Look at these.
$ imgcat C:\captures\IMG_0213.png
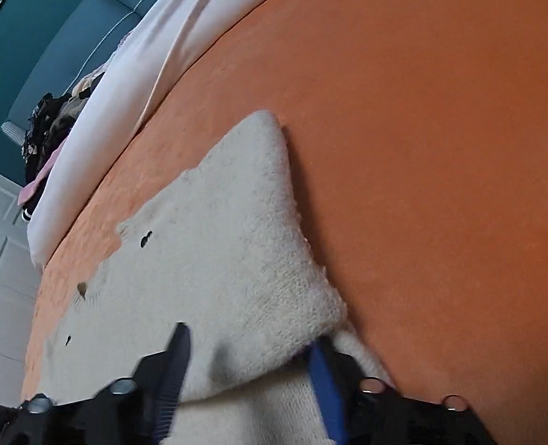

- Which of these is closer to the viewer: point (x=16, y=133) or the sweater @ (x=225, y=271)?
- The sweater @ (x=225, y=271)
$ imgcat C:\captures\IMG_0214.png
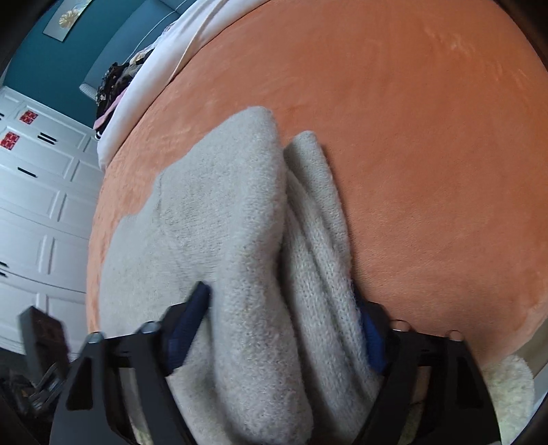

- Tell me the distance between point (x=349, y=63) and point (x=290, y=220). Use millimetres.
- 185 mm
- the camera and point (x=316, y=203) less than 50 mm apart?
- No
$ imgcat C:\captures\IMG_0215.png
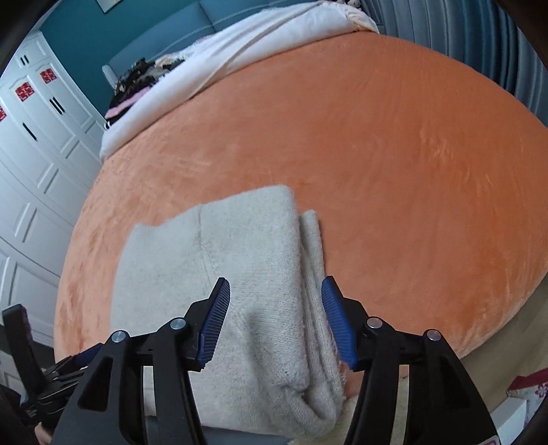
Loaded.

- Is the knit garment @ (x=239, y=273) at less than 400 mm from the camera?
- Yes
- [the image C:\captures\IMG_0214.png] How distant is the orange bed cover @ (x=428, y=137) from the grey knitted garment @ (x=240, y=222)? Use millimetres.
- 134 mm
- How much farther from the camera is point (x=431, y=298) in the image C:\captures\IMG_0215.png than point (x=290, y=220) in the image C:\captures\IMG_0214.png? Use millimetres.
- 44 mm
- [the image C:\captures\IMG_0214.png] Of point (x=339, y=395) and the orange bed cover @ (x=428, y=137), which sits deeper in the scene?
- The orange bed cover @ (x=428, y=137)
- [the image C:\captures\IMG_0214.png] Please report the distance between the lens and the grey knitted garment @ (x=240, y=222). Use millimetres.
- 102 mm
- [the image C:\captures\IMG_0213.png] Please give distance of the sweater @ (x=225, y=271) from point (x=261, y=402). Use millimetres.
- 68 mm
